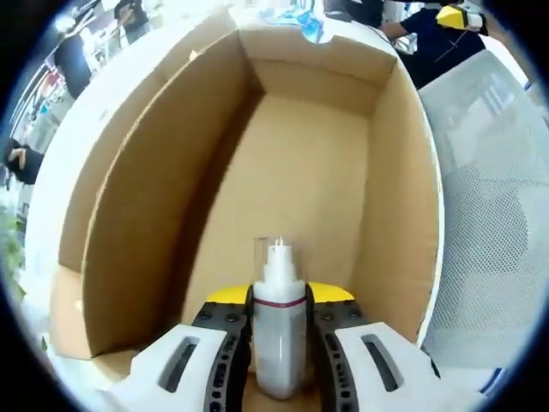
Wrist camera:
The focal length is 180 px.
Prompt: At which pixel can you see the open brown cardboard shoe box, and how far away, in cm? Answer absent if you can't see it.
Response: <291, 172>, 15.7 centimeters

